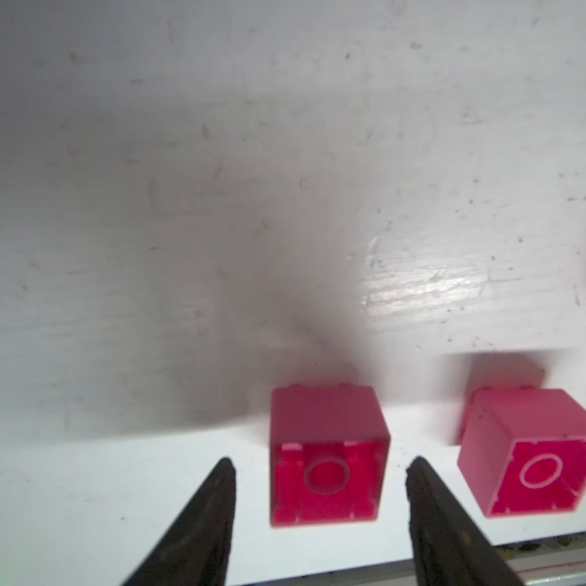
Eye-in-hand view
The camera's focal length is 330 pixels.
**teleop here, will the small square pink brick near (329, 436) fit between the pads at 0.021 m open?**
no

